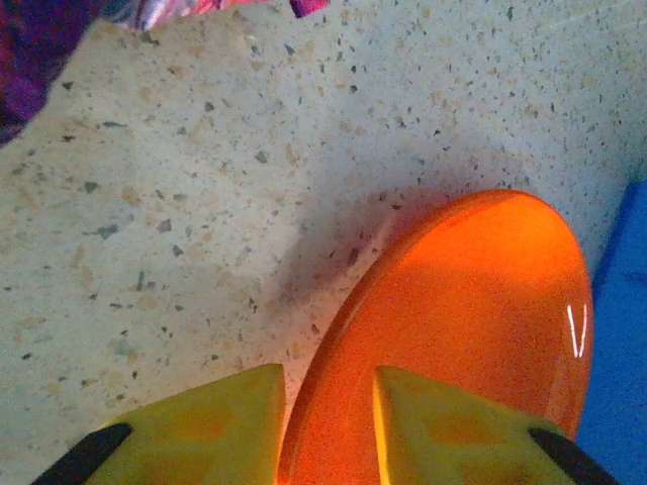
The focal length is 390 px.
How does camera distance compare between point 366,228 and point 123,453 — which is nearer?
point 123,453

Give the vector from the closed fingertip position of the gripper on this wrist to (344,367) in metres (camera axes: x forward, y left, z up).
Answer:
(0.012, -0.004, 0.001)

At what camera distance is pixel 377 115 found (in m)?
0.110

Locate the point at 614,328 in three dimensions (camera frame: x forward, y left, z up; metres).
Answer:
(0.184, -0.137, -0.041)

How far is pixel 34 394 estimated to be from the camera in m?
0.073

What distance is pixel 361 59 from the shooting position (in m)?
0.104

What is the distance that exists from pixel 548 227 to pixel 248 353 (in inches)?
4.15

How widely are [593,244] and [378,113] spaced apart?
0.155 m

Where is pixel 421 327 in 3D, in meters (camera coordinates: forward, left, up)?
(0.122, -0.030, -0.027)

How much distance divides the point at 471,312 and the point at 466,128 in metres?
0.063

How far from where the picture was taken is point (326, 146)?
0.333ft

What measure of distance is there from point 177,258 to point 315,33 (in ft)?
0.206

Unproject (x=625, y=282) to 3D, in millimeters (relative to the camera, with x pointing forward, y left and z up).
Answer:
(189, -146, -20)

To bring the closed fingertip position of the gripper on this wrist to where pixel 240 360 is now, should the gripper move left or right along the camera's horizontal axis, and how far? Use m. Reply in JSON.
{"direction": "left", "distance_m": 0.022}

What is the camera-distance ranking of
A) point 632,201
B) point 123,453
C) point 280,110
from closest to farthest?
1. point 123,453
2. point 280,110
3. point 632,201

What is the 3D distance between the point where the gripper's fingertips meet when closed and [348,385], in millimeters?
16

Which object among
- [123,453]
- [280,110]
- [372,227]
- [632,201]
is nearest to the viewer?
[123,453]

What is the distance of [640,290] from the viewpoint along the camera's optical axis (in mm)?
182

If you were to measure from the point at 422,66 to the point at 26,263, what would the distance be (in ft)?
0.362

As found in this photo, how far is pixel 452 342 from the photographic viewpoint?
133 millimetres

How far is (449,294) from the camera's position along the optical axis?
0.416 feet

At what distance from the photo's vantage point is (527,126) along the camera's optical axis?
152 millimetres

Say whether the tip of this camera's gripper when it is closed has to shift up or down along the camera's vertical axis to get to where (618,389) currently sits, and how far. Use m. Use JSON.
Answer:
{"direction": "down", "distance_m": 0.031}

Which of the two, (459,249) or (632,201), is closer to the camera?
(459,249)

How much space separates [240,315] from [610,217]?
0.675ft

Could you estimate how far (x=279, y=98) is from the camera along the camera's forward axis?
9.3 centimetres

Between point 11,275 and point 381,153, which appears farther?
point 381,153
